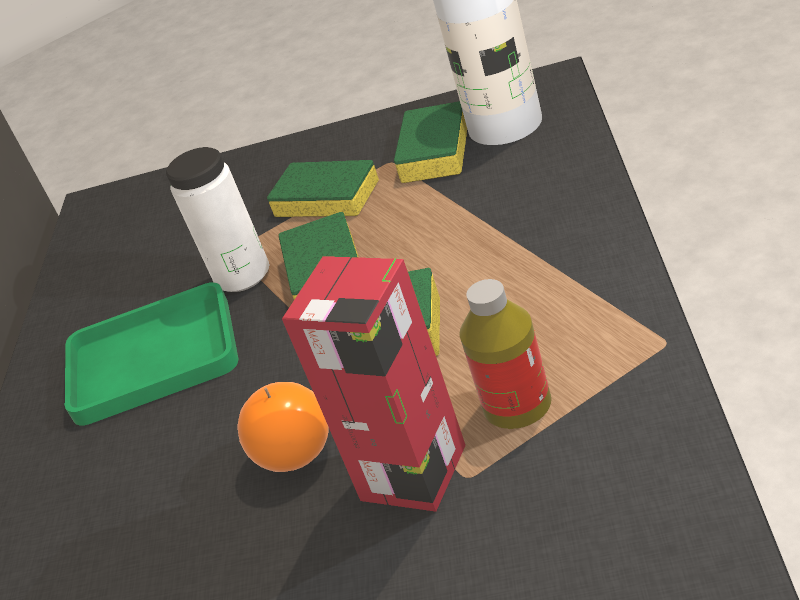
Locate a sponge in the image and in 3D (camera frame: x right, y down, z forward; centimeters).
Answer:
[323,188], at (-8.6, -12.5, 128.5)

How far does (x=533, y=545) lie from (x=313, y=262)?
42.1cm

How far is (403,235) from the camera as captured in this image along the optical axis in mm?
1223

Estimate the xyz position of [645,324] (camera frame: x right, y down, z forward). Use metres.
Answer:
(0.217, 0.022, 1.015)

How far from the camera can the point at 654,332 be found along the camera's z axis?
100.5cm

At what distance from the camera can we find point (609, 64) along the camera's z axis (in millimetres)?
2633

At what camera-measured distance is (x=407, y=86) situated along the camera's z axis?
281.4 cm

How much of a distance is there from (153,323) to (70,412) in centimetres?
14.6

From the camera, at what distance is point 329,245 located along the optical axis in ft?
3.877

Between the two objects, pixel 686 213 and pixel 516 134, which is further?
pixel 686 213

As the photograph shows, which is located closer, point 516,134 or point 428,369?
point 428,369

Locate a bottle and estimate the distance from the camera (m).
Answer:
[504, 358], 0.911 m

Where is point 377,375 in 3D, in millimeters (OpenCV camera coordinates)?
(-16, 54, 824)

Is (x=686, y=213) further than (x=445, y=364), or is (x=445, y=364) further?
(x=686, y=213)

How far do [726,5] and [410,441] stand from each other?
214.4cm

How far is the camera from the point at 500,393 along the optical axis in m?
0.935

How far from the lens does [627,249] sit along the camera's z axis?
43.45 inches

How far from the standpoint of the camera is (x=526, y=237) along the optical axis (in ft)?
3.812

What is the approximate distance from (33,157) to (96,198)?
67.81 inches
